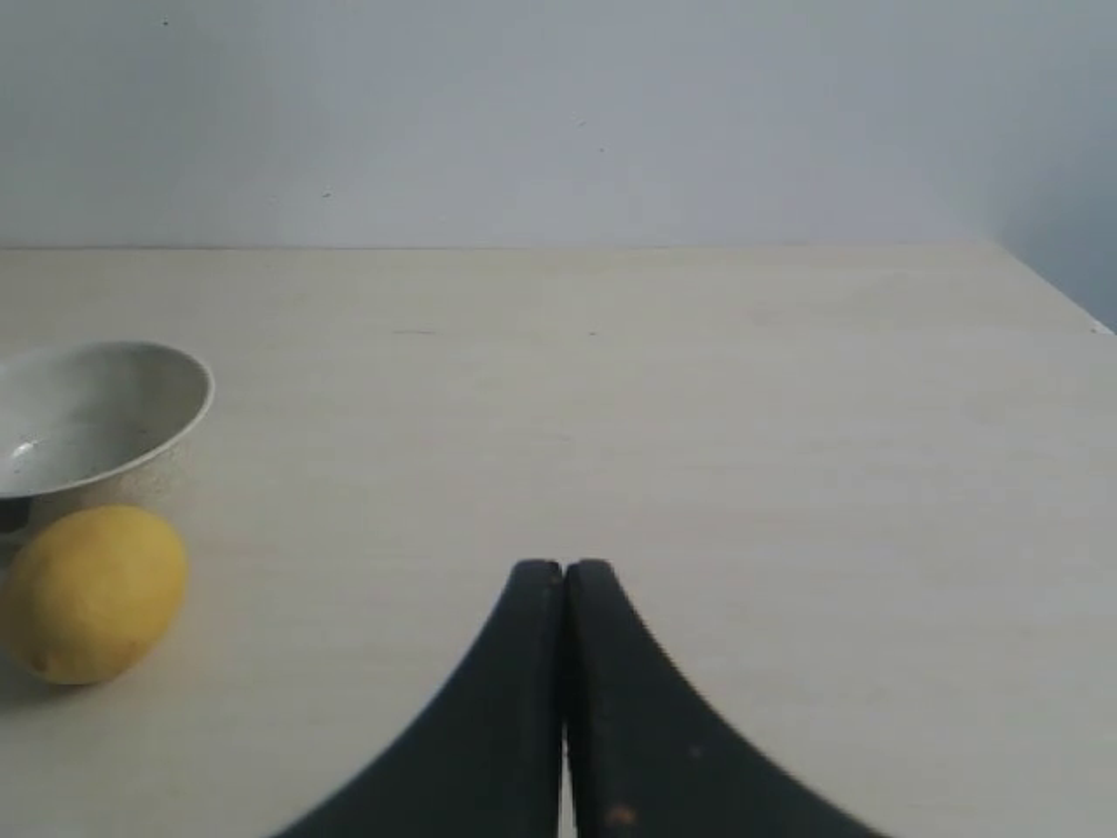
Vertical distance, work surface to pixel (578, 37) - 15.8 centimeters
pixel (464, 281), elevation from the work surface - 0.0 centimeters
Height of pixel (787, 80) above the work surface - 13.1 centimeters
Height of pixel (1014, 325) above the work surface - 0.0 centimeters
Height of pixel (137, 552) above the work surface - 4.7 centimeters
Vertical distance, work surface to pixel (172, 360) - 4.9 centimeters
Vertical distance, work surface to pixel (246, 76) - 12.6 centimeters
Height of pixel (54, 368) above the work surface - 4.3 centimeters
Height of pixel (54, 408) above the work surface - 2.5 centimeters
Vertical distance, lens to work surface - 26.8 centimeters
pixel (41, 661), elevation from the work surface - 2.5 centimeters
